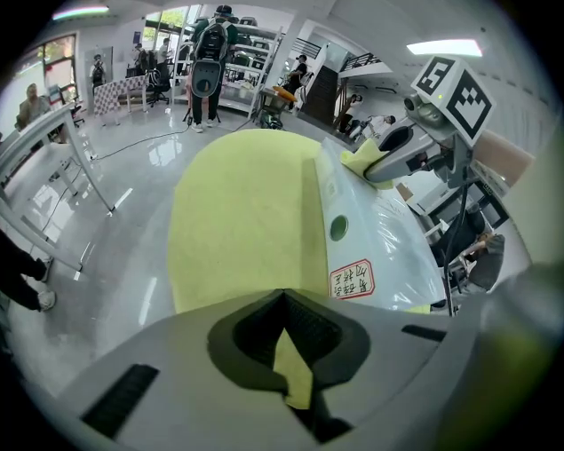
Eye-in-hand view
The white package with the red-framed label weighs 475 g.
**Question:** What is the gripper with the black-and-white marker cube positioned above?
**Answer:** The white plastic-looking package

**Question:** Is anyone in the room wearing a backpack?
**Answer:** Yes, someone is.

**Question:** If I drew a straight line from the spot at (249, 237) to the red-framed label located at (353, 279), how long would it be? I need it in inches.
**Answer:** About 3.9 inches apart.

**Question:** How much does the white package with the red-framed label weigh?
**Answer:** The white package with the red-framed label weighs 475 g.

**Question:** Compare the depth of the red-framed label located at (353, 279) and the spot at (264, 131). Which is farther?
**Answer:** The spot at (264, 131) is farther.

**Question:** Can you tell if the spot at (249, 237) is more than 3 inches away from the camera? Write 1 for yes and 0 for no.
**Answer:** 1

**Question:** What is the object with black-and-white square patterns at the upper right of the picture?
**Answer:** It is a white cube with black-and-white markers on its faces, attached to a gripper.

